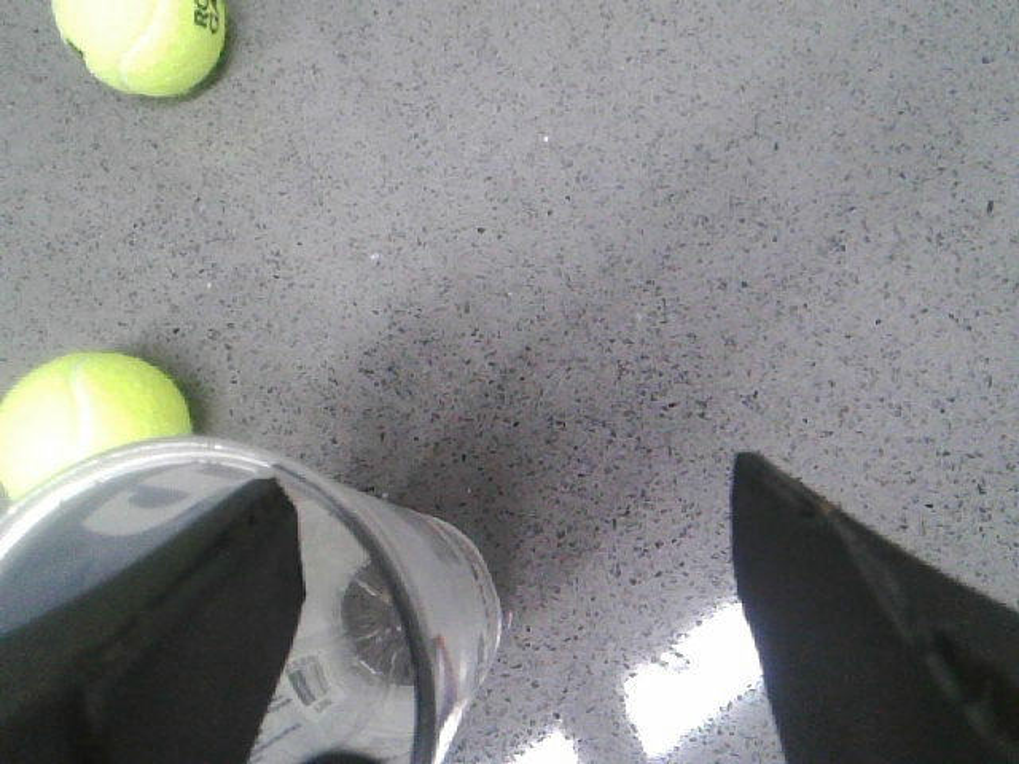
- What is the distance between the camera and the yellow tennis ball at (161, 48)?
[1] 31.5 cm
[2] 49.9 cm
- 1
